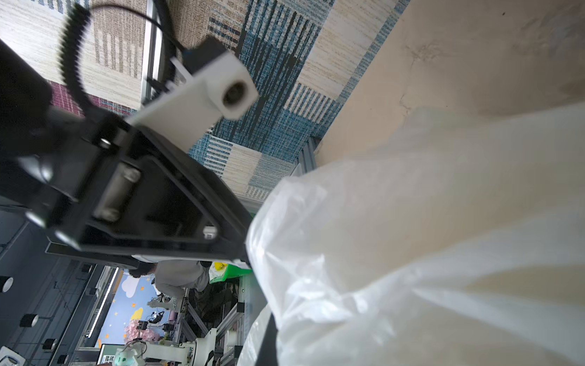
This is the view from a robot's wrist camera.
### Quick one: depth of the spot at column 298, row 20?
478 mm

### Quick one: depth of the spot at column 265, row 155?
699 mm

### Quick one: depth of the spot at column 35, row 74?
139 mm

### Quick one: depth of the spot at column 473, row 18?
304 mm

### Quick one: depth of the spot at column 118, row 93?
532 mm

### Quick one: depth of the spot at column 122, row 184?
116 mm

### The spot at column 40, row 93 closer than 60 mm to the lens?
nope

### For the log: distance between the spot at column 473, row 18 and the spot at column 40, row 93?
433 mm

